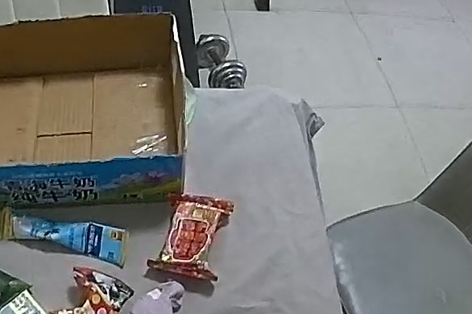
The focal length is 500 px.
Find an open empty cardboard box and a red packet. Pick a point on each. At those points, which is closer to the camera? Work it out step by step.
Open empty cardboard box: pixel (56, 113), depth ≈ 69.3 cm
Red packet: pixel (193, 238), depth ≈ 56.8 cm
Compare the depths: 56.8 < 69.3
Closer: red packet
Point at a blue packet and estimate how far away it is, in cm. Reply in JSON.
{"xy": [68, 236], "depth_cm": 57.9}
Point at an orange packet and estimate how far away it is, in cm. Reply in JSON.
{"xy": [93, 311], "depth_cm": 50.7}
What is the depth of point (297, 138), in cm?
67.8
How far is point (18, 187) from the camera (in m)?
0.566
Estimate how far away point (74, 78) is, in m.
0.729
